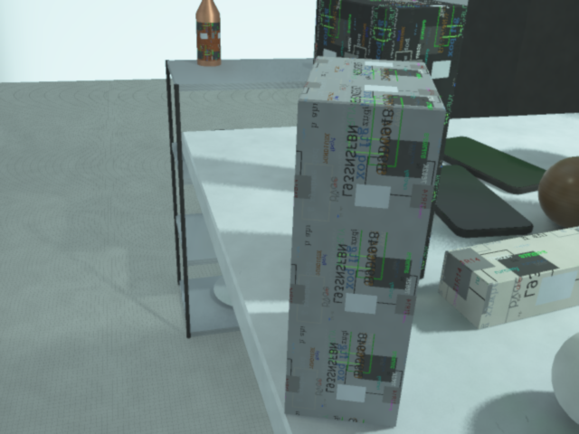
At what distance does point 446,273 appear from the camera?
1.366 feet

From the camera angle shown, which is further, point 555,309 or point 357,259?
point 555,309

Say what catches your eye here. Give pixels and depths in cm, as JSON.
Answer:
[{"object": "box", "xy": [358, 234], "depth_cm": 26.3}]

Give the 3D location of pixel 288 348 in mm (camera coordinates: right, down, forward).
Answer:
(-1, 67, 296)

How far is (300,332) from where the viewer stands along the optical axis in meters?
0.290

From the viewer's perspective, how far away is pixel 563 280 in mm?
403

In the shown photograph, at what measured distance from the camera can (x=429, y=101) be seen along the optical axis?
0.243 meters

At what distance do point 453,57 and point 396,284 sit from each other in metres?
0.175

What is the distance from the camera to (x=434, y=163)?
0.244m

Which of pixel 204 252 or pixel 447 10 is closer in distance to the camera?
pixel 447 10

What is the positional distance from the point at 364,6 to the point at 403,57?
3.8 cm

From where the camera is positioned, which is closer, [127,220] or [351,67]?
[351,67]

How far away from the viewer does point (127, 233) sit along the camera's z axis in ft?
7.492

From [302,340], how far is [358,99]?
124 mm

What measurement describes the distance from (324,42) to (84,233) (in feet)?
6.767

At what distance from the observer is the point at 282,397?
328 millimetres

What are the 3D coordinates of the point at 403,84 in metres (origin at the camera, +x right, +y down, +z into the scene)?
(0.053, -0.062, 0.270)

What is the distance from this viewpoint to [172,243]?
2.225 meters
